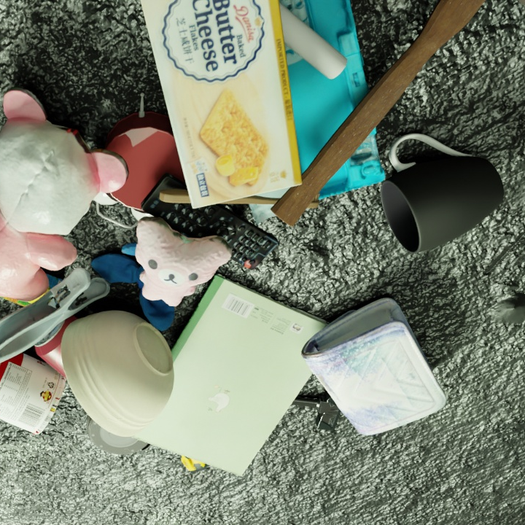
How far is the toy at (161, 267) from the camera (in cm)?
74.6
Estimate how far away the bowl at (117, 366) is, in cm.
76.6
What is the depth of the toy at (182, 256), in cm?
68.0
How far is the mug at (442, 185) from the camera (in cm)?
68.9
